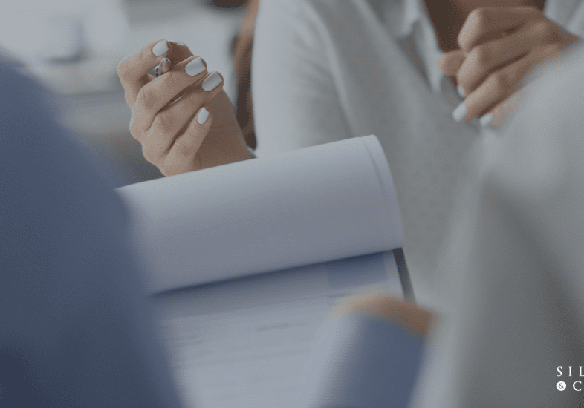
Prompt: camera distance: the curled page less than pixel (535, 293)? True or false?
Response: False.

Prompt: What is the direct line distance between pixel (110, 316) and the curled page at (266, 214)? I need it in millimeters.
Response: Around 190 millimetres.

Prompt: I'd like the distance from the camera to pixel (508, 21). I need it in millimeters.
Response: Around 495 millimetres.

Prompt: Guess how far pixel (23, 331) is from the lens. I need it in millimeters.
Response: Around 174 millimetres.

